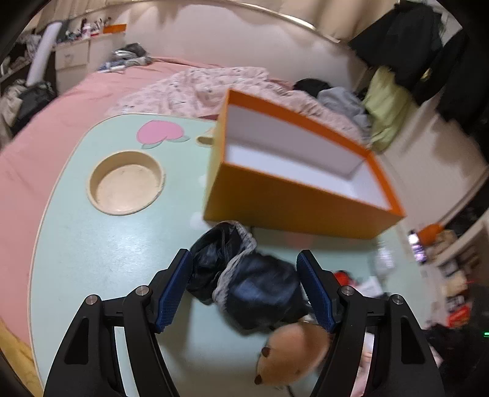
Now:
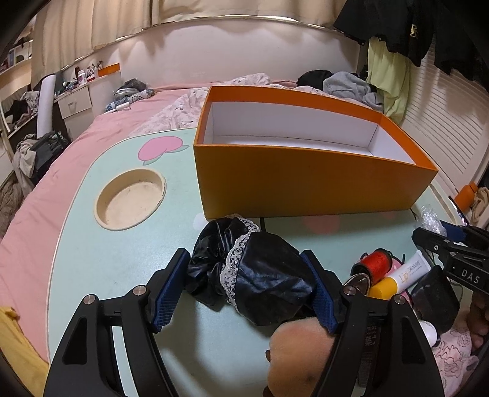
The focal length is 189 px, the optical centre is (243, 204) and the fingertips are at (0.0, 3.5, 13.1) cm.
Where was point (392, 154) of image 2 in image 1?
[369, 194]
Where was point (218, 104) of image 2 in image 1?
[233, 108]
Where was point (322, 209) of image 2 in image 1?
[302, 229]
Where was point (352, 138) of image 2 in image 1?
[337, 166]
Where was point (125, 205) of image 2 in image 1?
[118, 186]
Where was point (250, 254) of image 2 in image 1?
[248, 268]
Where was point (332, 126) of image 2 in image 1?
[324, 152]
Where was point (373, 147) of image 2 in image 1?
[353, 176]
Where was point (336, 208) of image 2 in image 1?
[313, 230]
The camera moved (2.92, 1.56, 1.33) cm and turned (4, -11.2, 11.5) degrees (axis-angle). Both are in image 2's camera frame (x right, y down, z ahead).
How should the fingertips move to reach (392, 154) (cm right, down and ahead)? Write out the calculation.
In image 1: (369, 194)
Lens distortion: too large to triangulate
Estimated depth ≈ 19.1 cm
Right of the camera ≈ 20.4 cm
Down from the camera ≈ -6.8 cm
Offset = (right, down, depth) − fingertips = (20.4, -6.8, 19.1) − (0.0, 3.5, 13.1) = (20.4, -10.3, 6.0) cm
If I closed now, would that point be between the fingertips? no
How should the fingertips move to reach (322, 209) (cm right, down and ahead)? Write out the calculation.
In image 1: (302, 229)
Lens distortion: small
With the camera's turn undone = (302, 229) rotated by (-4, 11.2, -11.5) degrees = (352, 228)
Parallax in x = 352 − 322 = 30 px
Pixels from centre = 352 − 243 = 109 px
Depth = (focal length × move right − pixels from centre × move ahead) ÷ parallax = (189 × 2.92 − 109 × 1.33) ÷ 30 = (551.88 − 144.97) ÷ 30 = 406.91 ÷ 30 = 13.6 cm
Right of the camera ≈ 6.1 cm
Down from the camera ≈ 0.3 cm
Offset = (right, down, depth) − fingertips = (6.1, 0.3, 13.6) − (0.0, 3.5, 13.1) = (6.1, -3.2, 0.5) cm
If I closed now, would that point be between the fingertips? no
